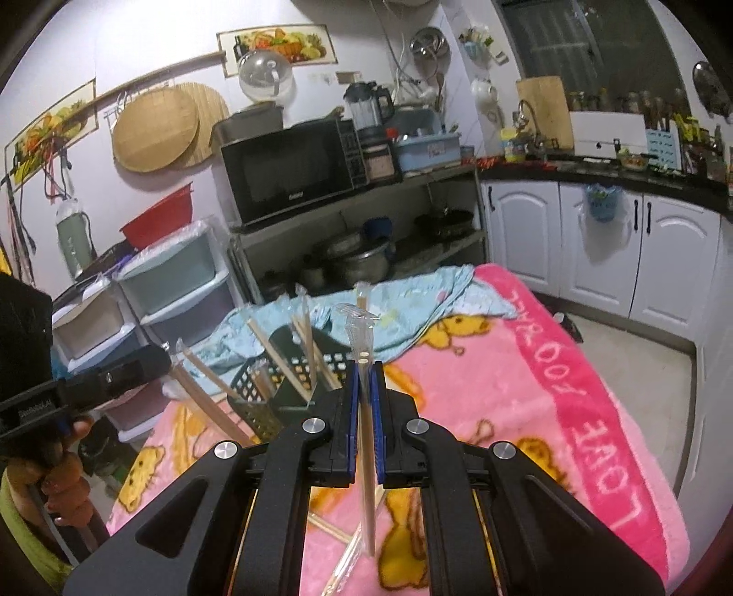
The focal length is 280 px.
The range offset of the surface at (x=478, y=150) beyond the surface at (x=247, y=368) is 40.4 inches.
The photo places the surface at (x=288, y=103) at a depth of 39.7 inches.
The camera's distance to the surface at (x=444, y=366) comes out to 16.5 inches.
